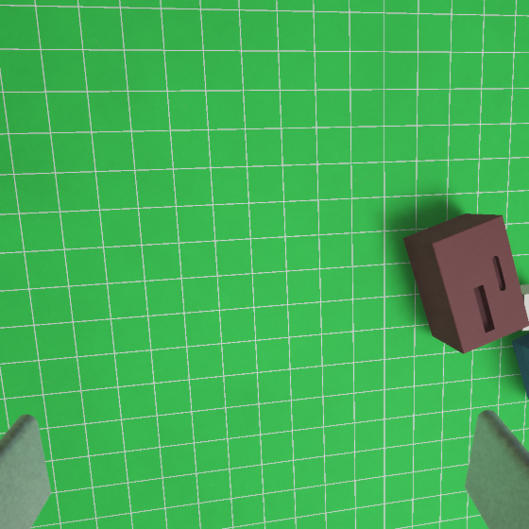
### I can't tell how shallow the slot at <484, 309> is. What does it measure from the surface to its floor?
0.3 inches

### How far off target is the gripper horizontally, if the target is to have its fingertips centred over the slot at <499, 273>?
8.4 inches

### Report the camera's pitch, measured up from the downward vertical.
12 degrees

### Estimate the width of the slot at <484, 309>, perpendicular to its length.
0.3 inches

